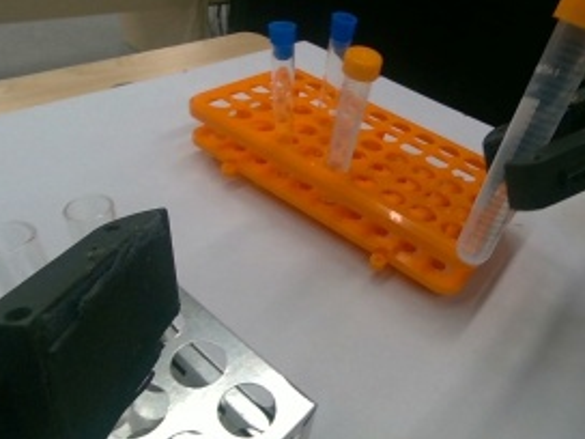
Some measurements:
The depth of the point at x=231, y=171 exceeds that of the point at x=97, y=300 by 286 millimeters.
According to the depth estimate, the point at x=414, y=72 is 1206 millimeters from the camera.
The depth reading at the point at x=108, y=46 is 2099 millimeters.
